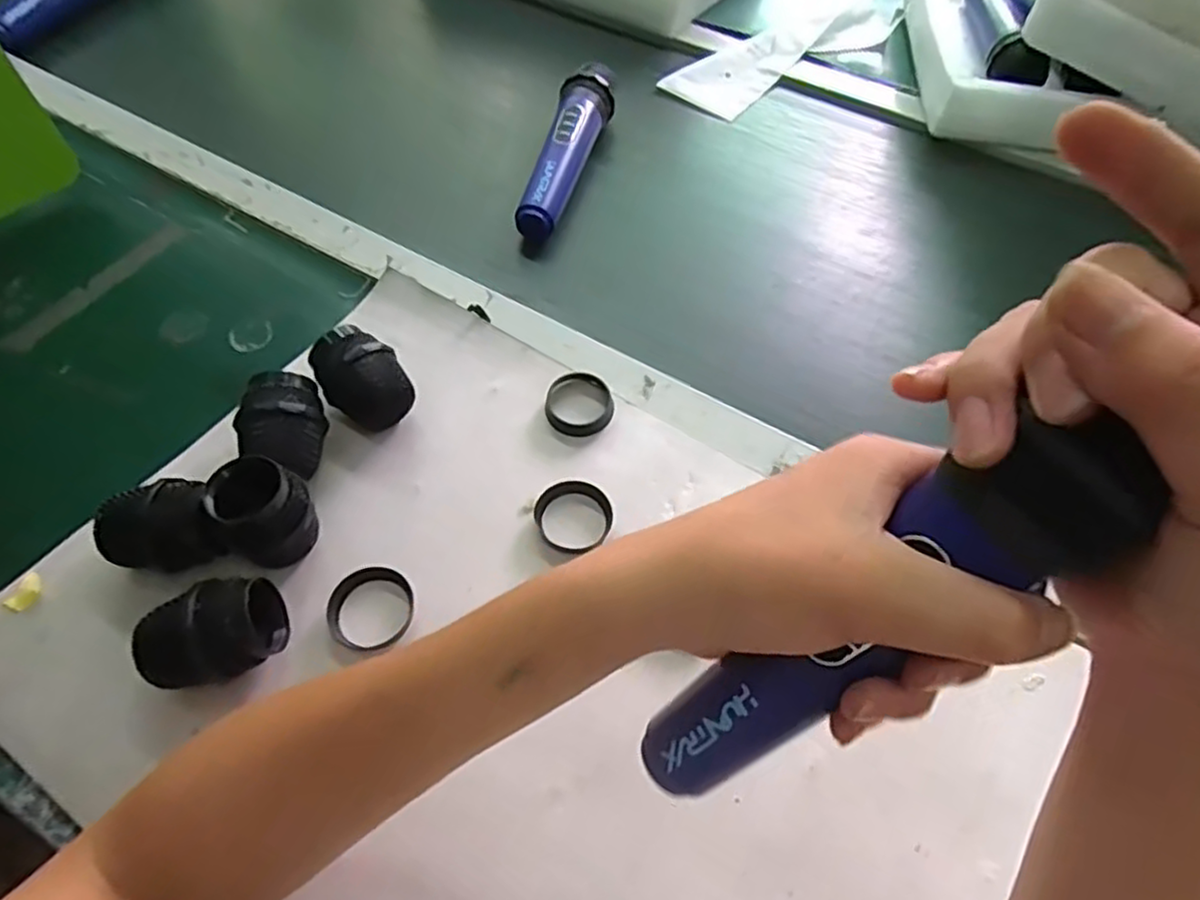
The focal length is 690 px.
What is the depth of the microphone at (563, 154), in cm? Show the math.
Edge pixels: (606, 66), (521, 236)
Real span parallel to the image plane ≈ 15.9 cm
Span in pixels = √((606 − 521)² + (236 − 66)²) = 190 px
Distance = focal length × real span / span in pixels = 690 × 15.9 / 190 = 57.7 cm
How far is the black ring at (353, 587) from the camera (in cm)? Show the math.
Edge pixels: (325, 610), (414, 610)
Real span parallel to the image plane ≈ 4.7 cm
Span in pixels = 414 − 325 = 89 px
Distance = focal length × real span / span in pixels = 690 × 4.7 / 89 = 36.4 cm
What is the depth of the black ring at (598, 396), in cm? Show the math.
Edge pixels: (544, 405), (614, 405)
Real span parallel to the image plane ≈ 4.5 cm
Span in pixels = 614 − 544 = 70 px
Distance = focal length × real span / span in pixels = 690 × 4.5 / 70 = 44.4 cm
